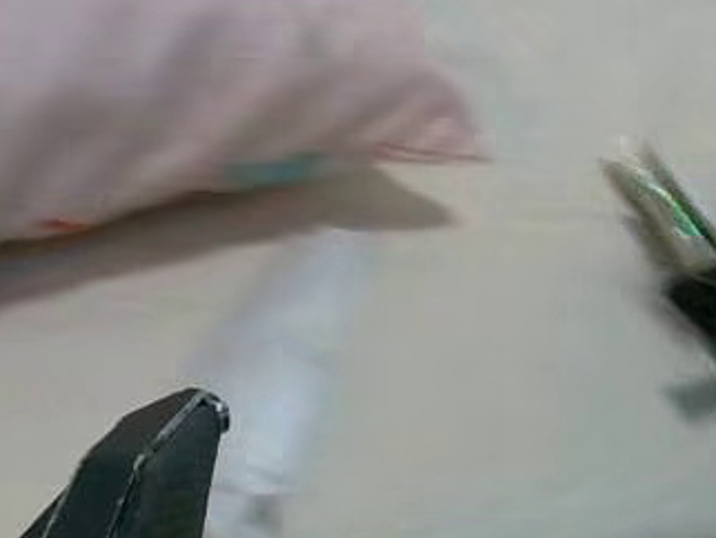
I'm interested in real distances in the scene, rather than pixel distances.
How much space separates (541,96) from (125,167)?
0.27 metres

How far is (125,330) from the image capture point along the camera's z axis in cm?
32.2

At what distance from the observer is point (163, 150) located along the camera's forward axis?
278 mm

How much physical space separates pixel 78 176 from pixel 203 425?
0.585ft

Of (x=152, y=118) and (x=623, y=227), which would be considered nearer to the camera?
(x=152, y=118)

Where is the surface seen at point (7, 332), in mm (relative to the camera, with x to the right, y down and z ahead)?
(-117, 22, 314)

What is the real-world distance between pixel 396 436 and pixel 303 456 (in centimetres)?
3.4

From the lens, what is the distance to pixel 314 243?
36.7cm

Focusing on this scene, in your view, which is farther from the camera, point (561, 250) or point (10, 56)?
point (561, 250)

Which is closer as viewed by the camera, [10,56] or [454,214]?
[10,56]

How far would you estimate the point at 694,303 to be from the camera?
356 mm

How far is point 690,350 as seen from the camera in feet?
1.16

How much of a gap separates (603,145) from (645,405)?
17.0 cm

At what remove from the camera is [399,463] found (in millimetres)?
306

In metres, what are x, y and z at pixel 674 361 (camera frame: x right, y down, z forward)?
(0.126, 0.037, 0.350)

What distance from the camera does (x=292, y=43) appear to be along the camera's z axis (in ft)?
1.00

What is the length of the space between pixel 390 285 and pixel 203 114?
0.12 m

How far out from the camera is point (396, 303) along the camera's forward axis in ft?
1.19

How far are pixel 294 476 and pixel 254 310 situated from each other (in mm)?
68

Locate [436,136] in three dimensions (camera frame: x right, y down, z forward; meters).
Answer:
(0.031, -0.051, 0.350)

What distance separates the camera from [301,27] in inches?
12.07
